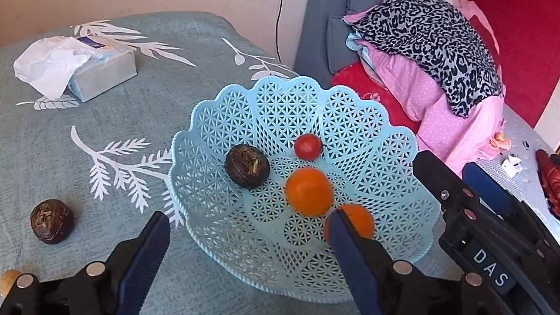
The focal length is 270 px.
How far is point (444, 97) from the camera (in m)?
0.891
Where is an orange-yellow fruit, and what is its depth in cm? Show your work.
Location: (308, 189)
Edge pixels: (293, 208), (325, 176)
Apparent span = √((325 - 293)² + (208 - 176)²) = 45 px
Physical span ≈ 3.7 cm
Distance from the camera = focal length · physical span / apparent span = 270 · 3.7 / 45 = 22.2 cm
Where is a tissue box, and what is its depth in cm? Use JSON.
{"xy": [115, 65], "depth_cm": 30.3}
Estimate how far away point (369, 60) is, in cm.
122.2
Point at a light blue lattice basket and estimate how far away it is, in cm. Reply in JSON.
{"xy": [269, 246], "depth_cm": 19.6}
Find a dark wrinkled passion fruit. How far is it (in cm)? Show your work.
Location: (247, 167)
Edge pixels: (228, 152), (265, 180)
Apparent span = √((265 - 228)² + (180 - 152)²) = 46 px
Physical span ≈ 4.0 cm
Distance from the camera = focal length · physical span / apparent span = 270 · 4.0 / 46 = 23.5 cm
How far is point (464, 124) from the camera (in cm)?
85.4
